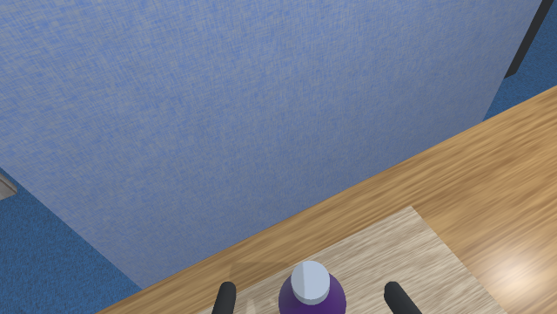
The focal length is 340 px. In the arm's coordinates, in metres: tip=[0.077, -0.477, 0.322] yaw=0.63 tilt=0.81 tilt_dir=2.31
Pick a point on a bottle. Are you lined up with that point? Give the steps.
Bottle: pixel (312, 291)
Spot straight below the gripper: below the image
Offset right in the image ~ 0.001 m
Offset up in the image ~ 0.030 m
Image right, in the arm's axes = (cos(yaw), sin(yaw)) = (cos(0.63), sin(0.63)) = (0.808, 0.589)
Image up, in the arm's axes = (-sin(yaw), cos(yaw)) = (-0.589, 0.808)
Move = offset right * image right + offset up * image up = 0.001 * (0.808, 0.589) + 0.030 * (-0.589, 0.808) = (-0.017, 0.025) m
Target = tip + move = (0.077, -0.477) + (-0.017, 0.025) = (0.060, -0.452) m
Length of the move = sqrt((-0.017)**2 + 0.025**2) = 0.030 m
Lined up (within 0.02 m)? 0.030 >= 0.02, so no
